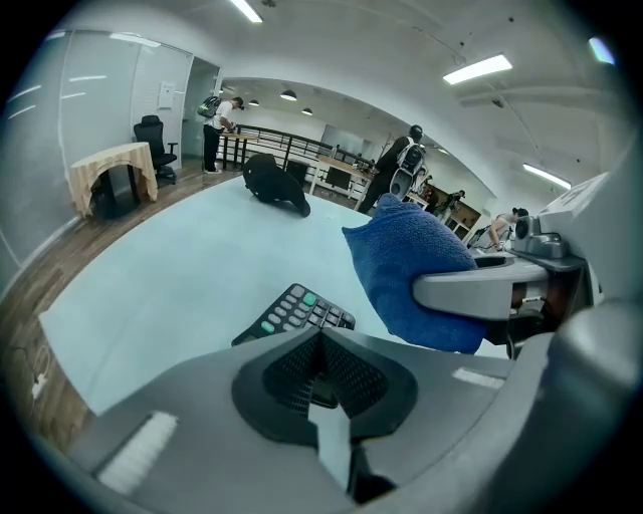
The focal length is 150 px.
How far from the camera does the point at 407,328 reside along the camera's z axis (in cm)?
11.6

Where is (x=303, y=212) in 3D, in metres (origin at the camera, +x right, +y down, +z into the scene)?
(-0.048, -0.123, 0.436)

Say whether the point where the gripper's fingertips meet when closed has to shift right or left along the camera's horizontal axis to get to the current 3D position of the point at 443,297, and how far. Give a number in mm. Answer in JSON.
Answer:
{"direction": "right", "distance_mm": 78}

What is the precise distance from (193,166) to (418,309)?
13.378ft

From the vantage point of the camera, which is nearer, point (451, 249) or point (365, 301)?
point (451, 249)

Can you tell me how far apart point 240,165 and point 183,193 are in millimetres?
1945

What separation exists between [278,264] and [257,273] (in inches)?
1.78

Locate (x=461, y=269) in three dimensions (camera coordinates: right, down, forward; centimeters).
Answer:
(10.4, 1.1, 8.8)

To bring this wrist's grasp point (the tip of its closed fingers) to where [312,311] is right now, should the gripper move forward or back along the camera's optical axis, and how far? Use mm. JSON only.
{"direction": "forward", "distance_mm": 94}

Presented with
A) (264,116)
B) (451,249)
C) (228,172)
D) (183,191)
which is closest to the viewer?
(451,249)

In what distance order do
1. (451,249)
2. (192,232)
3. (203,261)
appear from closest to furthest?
1. (451,249)
2. (203,261)
3. (192,232)

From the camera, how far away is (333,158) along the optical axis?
2720 mm

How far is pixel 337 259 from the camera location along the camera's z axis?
35.0cm

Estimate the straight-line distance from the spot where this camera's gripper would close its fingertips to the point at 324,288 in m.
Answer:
0.161

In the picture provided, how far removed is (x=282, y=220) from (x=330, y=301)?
256mm

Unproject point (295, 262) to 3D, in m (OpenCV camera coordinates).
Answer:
(-0.048, 0.017, 0.298)

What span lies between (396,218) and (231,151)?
4.343 meters

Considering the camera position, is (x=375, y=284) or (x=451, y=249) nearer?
(x=451, y=249)

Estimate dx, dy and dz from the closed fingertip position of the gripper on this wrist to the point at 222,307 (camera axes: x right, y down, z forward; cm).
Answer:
(-14.2, 2.1, 7.2)

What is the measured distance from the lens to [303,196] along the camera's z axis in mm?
380

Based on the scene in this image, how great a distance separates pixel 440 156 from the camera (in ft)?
11.229

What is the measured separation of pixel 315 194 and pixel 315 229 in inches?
105.93

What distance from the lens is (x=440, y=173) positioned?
371.9 centimetres

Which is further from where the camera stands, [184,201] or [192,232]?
[184,201]

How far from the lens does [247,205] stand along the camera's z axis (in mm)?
405

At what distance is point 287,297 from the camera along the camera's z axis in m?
0.207

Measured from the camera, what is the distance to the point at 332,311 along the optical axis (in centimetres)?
21.7
